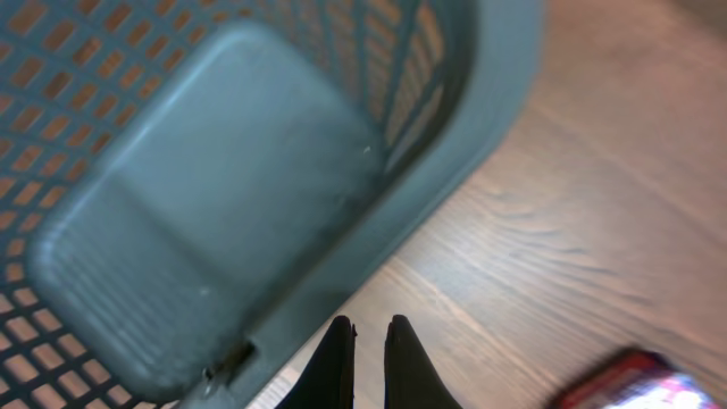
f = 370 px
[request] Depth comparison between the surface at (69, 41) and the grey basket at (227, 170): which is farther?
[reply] the grey basket at (227, 170)
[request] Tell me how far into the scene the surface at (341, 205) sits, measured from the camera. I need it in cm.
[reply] 37 cm
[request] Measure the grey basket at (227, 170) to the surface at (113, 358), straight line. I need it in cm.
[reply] 22 cm
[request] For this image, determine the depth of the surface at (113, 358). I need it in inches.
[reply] 14 in
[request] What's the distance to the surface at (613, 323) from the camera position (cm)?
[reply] 37 cm
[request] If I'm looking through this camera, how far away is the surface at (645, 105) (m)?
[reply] 0.38 m
